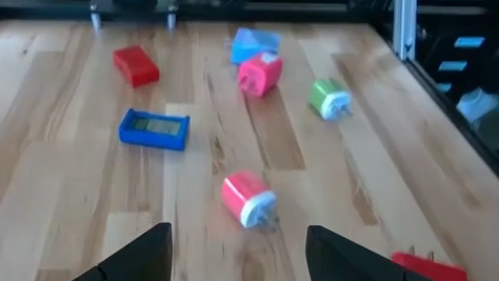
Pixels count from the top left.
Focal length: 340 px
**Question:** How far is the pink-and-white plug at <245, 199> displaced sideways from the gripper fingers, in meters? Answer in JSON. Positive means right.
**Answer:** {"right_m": 0.017}

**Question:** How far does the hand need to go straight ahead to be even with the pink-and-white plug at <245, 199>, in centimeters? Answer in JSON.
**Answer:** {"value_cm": 14.2}

